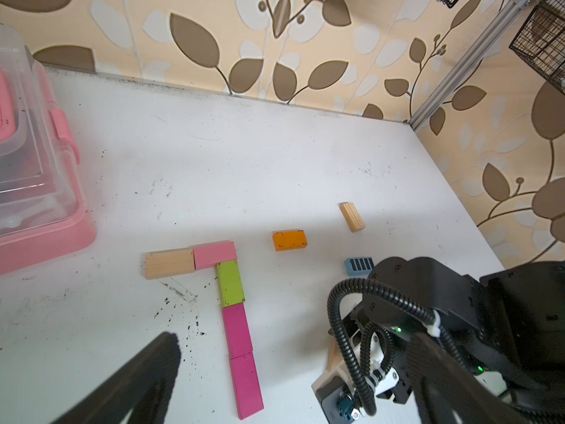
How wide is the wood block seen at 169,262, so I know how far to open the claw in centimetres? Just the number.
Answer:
3.3
